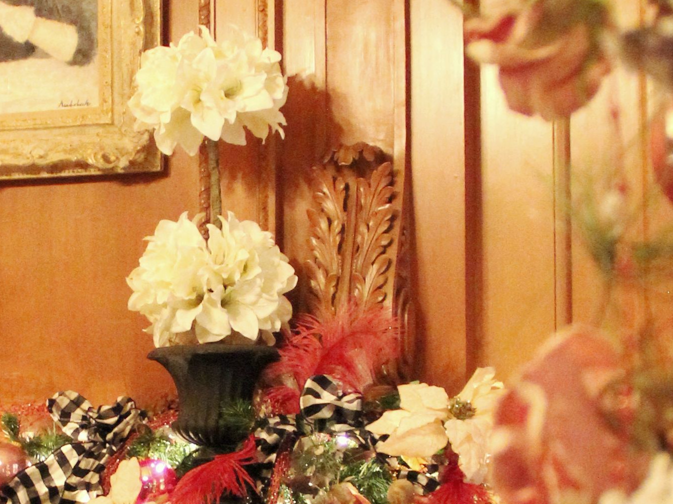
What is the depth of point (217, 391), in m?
3.053
